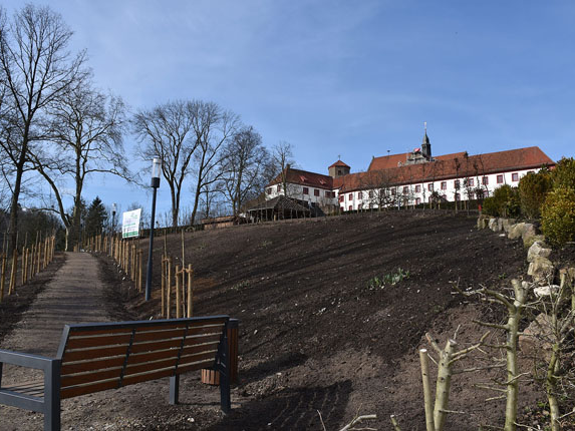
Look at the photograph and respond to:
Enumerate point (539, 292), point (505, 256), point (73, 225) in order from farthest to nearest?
point (73, 225)
point (505, 256)
point (539, 292)

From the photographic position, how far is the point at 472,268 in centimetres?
690

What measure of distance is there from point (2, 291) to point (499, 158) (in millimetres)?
54713

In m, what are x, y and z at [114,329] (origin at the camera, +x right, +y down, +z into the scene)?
(-1.26, 0.83, 3.39)

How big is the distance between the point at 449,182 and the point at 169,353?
5676 cm

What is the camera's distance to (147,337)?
3741 mm

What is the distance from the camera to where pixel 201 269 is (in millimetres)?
14495

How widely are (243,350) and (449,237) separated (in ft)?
19.0

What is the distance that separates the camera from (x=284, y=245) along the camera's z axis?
15453mm

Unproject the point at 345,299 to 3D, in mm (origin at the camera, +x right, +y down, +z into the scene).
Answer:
(904, 1301, 7210)

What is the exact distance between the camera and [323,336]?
241 inches

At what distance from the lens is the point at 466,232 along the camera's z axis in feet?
35.0

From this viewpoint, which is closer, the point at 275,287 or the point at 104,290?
the point at 275,287

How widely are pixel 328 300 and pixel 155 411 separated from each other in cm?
362

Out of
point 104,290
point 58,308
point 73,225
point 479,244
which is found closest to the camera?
point 479,244

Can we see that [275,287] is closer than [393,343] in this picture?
No

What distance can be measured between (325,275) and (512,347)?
7190 millimetres

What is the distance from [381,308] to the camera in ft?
20.9

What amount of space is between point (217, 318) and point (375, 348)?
2.01 metres

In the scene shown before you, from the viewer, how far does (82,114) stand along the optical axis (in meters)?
26.3

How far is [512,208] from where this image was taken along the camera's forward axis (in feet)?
38.0

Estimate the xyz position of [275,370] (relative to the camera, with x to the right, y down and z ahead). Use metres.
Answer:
(-0.15, 1.87, 5.60)

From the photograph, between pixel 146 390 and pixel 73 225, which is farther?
pixel 73 225
